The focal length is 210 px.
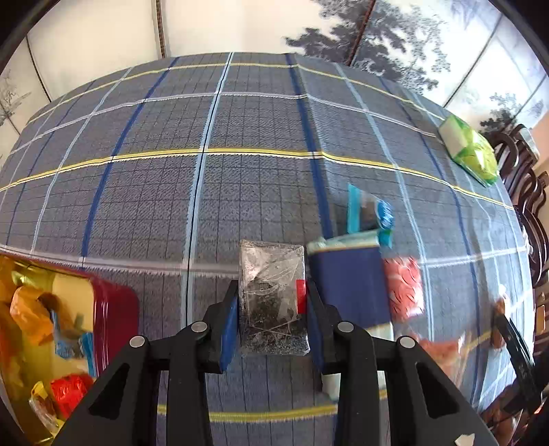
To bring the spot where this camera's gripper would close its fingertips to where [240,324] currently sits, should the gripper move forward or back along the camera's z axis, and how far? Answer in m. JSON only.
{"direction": "back", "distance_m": 0.033}

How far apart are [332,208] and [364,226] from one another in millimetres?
32

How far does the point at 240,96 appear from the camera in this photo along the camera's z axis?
0.724ft

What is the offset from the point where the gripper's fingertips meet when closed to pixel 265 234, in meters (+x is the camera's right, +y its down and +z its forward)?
(-0.005, -0.034, 0.027)

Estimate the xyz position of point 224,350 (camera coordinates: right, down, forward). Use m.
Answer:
(-0.018, 0.044, 0.069)

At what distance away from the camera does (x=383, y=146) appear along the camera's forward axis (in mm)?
220

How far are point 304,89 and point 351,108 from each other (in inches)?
2.75

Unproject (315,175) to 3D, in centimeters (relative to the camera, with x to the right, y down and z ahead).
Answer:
(3.8, -5.2, 18.3)

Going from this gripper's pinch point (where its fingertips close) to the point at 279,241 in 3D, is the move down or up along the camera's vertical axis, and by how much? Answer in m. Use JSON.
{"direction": "up", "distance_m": 0.029}

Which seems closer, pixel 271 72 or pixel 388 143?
pixel 388 143

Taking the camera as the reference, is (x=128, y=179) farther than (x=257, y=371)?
Yes

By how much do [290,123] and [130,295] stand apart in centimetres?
22.1

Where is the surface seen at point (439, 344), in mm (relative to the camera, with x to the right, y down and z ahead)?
(140, 94, 118)

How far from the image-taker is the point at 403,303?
124 millimetres

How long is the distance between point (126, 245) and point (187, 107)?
6.83 inches

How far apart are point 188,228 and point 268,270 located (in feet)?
0.267

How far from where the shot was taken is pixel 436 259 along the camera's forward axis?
0.561 ft

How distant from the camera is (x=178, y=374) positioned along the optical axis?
5.0 cm

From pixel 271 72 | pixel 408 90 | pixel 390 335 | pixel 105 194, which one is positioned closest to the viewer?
pixel 390 335

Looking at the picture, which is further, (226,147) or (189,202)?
(226,147)

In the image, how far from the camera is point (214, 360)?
0.061 meters

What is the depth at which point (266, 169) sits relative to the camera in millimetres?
181

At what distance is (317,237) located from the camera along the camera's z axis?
162mm

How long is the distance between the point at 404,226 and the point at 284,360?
0.530ft

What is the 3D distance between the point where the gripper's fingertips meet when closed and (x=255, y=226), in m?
0.051

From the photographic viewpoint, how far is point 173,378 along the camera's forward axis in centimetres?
4.8

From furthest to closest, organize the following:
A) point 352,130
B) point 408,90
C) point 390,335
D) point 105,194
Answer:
1. point 408,90
2. point 352,130
3. point 105,194
4. point 390,335
